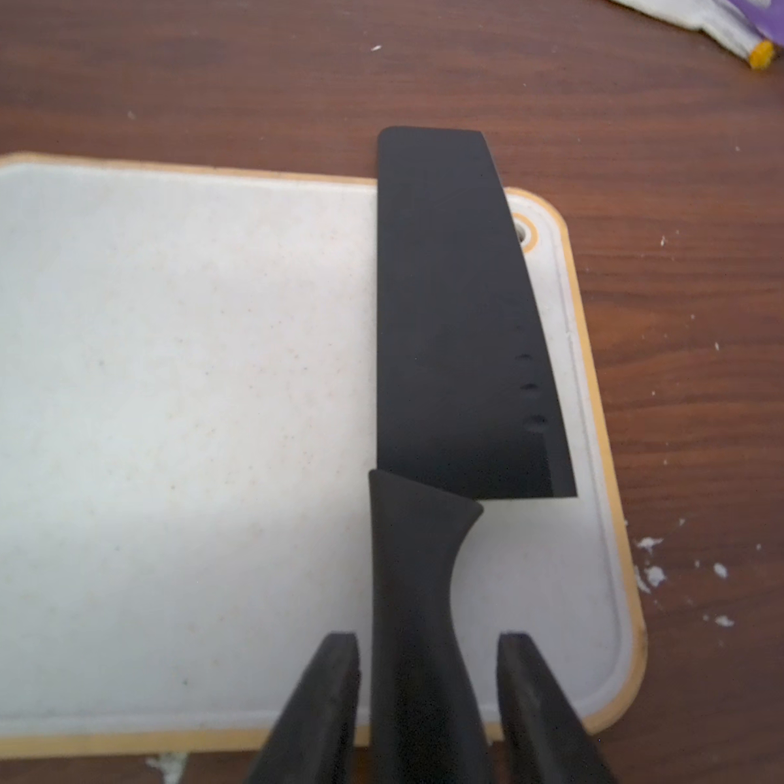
Question: What's the vertical misalignment between the gripper heading and the black cleaver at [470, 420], seen in the wrist cam in centimeters?
Answer: up by 0.9 cm

Question: Report the depth value at the cutting board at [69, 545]. [centimeters]
Answer: 13.5 cm

Question: Left of the end effector or right of it, where's the black cleaver?
Answer: right

Question: How much lateral travel brings the tool tip in line with the cutting board in centimeters?
Answer: left by 10.5 cm

